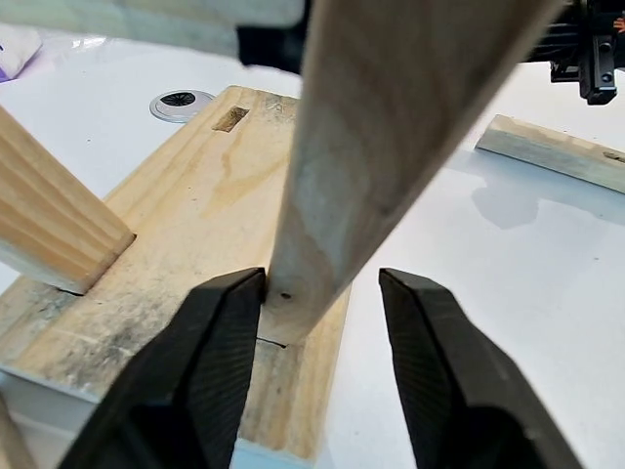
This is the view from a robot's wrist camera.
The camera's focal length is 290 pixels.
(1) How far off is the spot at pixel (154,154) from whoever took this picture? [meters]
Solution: 0.181m
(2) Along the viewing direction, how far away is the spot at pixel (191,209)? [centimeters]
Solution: 15.4cm
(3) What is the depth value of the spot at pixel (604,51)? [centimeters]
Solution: 19.5cm
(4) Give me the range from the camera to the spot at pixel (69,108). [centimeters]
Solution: 26.1cm
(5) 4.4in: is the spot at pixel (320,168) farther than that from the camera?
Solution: No
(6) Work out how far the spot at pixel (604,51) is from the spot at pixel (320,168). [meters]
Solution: 0.272m
